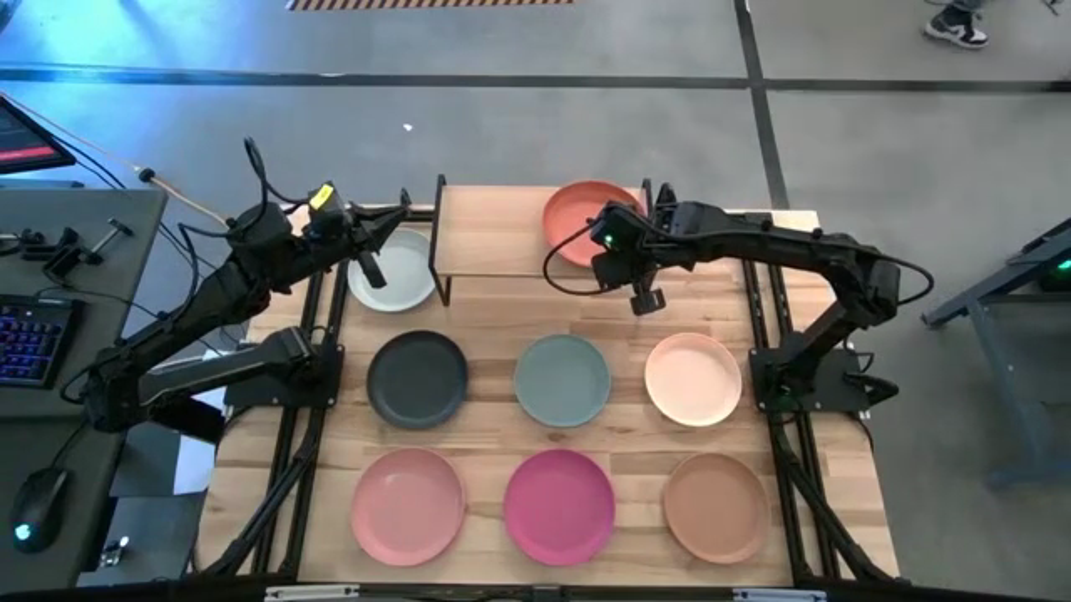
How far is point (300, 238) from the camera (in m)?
0.748
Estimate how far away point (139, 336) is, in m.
0.705
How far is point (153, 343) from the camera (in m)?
0.700
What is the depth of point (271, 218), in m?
0.671
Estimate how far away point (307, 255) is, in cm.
73.9
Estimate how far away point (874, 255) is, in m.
0.697
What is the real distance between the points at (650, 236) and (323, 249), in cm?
45.2
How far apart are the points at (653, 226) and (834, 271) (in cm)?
23.2
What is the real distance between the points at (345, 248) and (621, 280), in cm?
41.7
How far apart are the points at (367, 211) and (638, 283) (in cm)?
44.4
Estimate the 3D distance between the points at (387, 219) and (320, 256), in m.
0.108
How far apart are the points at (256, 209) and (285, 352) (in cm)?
30.6
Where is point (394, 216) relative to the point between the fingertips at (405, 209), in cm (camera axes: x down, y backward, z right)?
1.3, 1.7, -1.3
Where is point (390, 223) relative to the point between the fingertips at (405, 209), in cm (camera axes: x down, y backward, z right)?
2.3, 1.6, -1.8
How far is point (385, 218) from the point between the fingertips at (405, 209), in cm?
3.6
